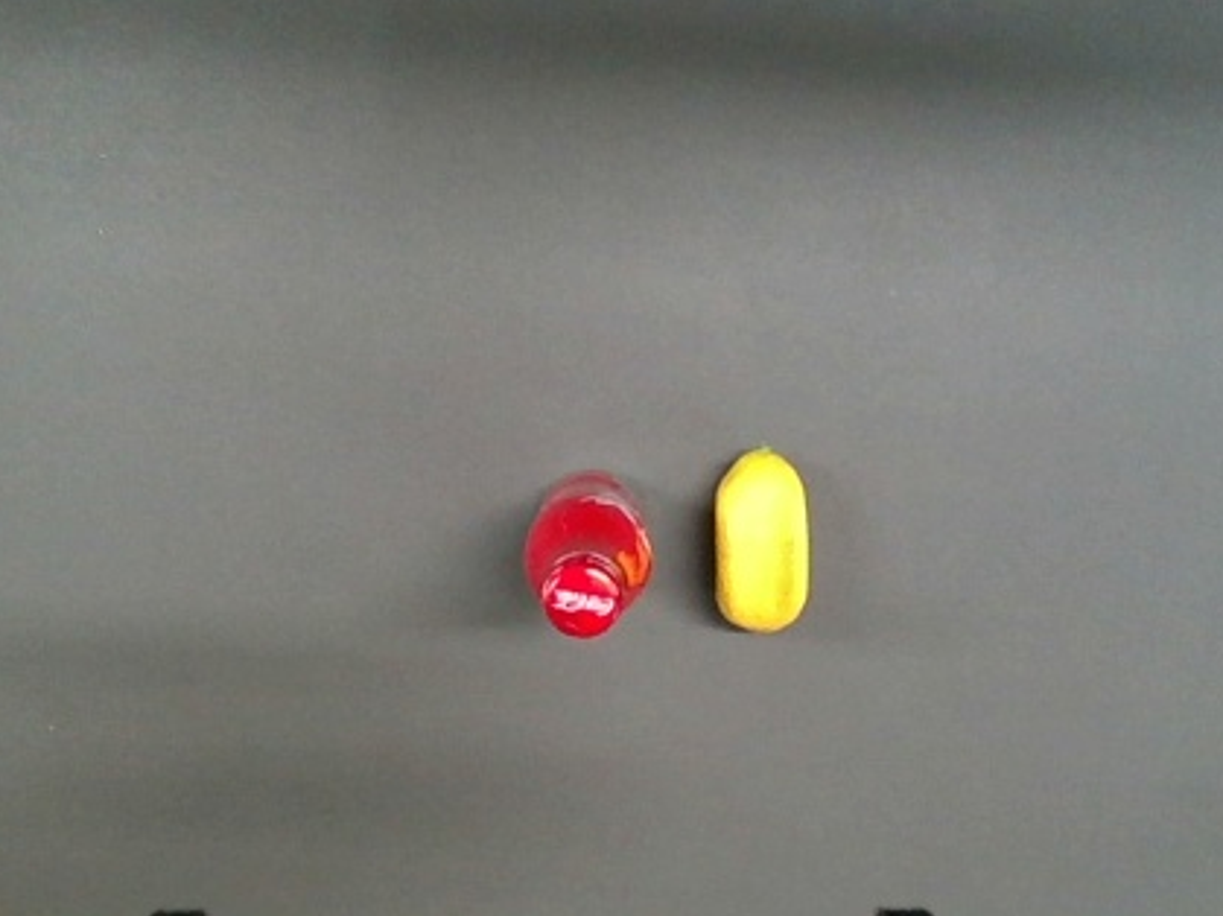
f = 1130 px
Side to side, the width of the red cap is about 3cm.
